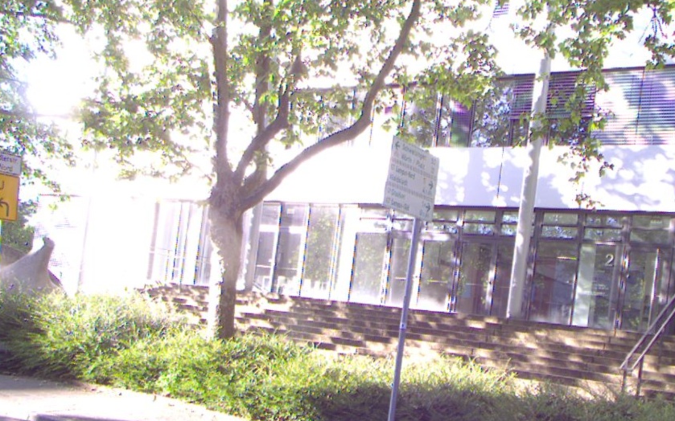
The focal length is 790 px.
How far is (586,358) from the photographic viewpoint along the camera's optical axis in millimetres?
15351

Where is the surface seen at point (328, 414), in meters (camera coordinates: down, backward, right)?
(2.47, -9.83, -0.10)

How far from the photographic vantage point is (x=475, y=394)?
32.1 feet

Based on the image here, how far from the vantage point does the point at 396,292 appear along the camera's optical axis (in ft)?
89.9

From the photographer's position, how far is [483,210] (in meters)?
23.5

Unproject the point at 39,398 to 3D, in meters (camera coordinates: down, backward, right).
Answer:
(2.52, -11.02, -4.12)

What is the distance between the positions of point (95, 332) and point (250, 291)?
9.86 metres

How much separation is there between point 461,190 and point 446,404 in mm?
14957

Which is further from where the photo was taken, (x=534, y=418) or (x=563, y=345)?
(x=563, y=345)

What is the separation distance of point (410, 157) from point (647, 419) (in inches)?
157

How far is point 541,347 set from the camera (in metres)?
16.3

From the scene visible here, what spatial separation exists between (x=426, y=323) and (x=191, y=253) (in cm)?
1505

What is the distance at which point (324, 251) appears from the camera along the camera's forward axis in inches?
1449

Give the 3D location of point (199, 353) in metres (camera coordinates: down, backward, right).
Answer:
(1.98, -11.32, -1.96)

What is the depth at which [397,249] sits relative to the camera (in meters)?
29.5

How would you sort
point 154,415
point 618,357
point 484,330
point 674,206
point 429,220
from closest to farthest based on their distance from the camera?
point 429,220 < point 154,415 < point 618,357 < point 484,330 < point 674,206

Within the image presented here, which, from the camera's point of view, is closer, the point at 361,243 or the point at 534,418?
the point at 534,418

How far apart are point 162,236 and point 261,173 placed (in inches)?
757

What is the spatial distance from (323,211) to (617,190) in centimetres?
1421

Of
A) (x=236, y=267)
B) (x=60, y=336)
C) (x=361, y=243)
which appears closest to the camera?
(x=236, y=267)

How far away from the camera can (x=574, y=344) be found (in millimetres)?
16245

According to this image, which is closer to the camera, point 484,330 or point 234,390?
point 234,390

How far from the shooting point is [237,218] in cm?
1204
